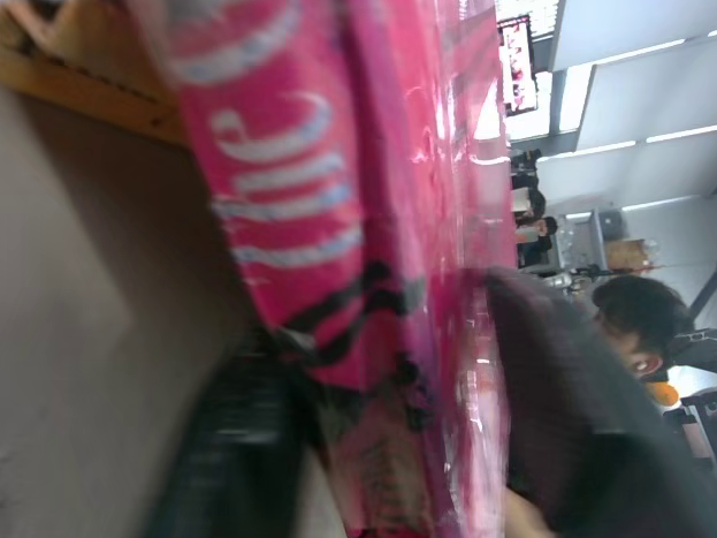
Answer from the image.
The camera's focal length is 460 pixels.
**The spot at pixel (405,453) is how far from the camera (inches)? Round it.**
3in

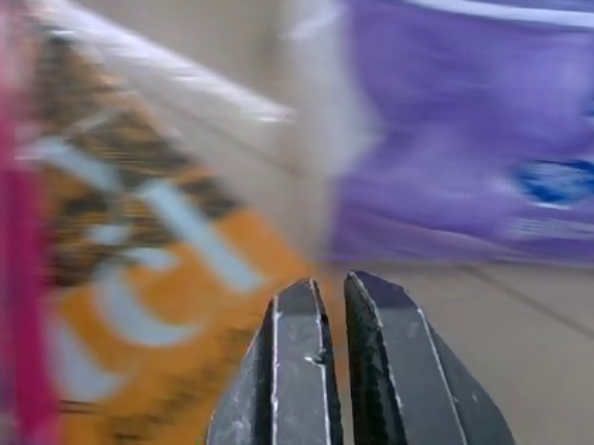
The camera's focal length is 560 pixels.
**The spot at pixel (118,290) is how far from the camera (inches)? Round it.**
4in

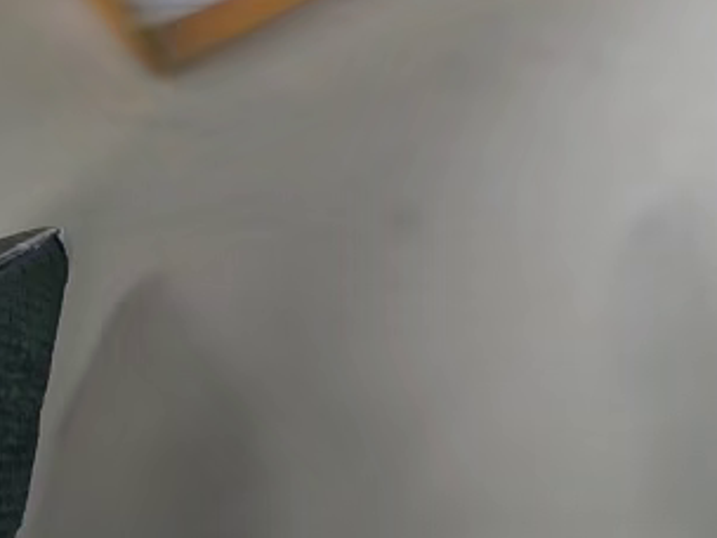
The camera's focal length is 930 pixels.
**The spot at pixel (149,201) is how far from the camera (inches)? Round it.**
5in

